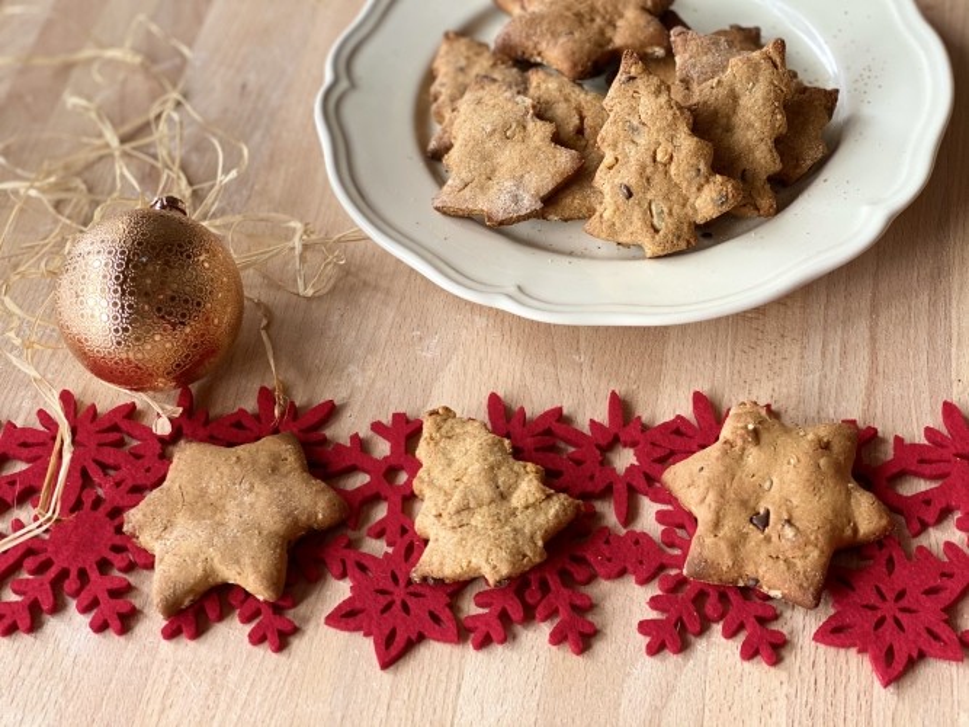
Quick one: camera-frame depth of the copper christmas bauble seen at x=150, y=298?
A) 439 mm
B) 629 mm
B

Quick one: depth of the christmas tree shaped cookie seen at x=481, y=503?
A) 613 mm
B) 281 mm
A

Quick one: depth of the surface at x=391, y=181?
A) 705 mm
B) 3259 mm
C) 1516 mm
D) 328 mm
A

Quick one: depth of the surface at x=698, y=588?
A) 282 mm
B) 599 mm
B

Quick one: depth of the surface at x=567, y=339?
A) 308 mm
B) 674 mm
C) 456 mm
B

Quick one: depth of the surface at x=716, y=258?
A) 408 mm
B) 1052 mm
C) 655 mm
C

